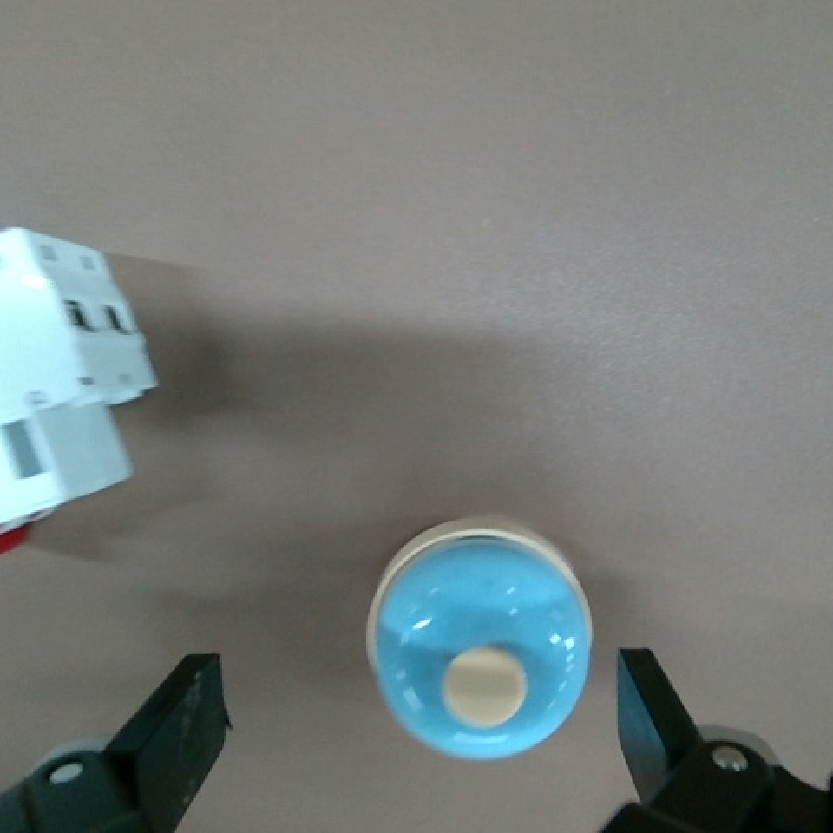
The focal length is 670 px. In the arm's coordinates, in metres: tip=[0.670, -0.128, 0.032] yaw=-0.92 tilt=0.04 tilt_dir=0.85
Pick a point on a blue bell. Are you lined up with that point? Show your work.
Blue bell: pixel (479, 639)
Where the gripper would land: (421, 650)
Offset right in the picture ≈ 0.014 m
Offset up in the picture ≈ 0.004 m
Picture right, in the arm's axes = (cos(yaw), sin(yaw)) = (cos(-0.92), sin(-0.92)) = (0.606, -0.796)
Picture up, in the arm's axes = (-sin(yaw), cos(yaw)) = (0.796, 0.606)
Move = offset right · picture right + offset up · picture up = 0.014 · (0.606, -0.796) + 0.004 · (0.796, 0.606) = (0.012, -0.009) m
Goal = tip + move = (0.670, -0.128) + (0.012, -0.009) = (0.682, -0.137) m
Distance to move = √(0.012² + (-0.009)²) = 0.015 m
Lined up (within 0.02 m)? 0.015 < 0.02, so yes
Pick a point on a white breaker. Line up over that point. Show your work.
White breaker: pixel (13, 400)
Where the gripper would land: (421, 650)
Offset right in the picture ≈ -0.098 m
Offset up in the picture ≈ 0.066 m
Picture right, in the arm's axes = (cos(yaw), sin(yaw)) = (cos(-0.92), sin(-0.92)) = (0.606, -0.796)
Picture up, in the arm's axes = (-sin(yaw), cos(yaw)) = (0.796, 0.606)
Move = offset right · picture right + offset up · picture up = -0.098 · (0.606, -0.796) + 0.066 · (0.796, 0.606) = (-0.007, 0.118) m
Goal = tip + move = (0.670, -0.128) + (-0.007, 0.118) = (0.663, -0.010) m
Distance to move = √((-0.007)² + 0.118²) = 0.118 m
Lined up before moving (within 0.02 m)? 0.118 ≥ 0.02, so no
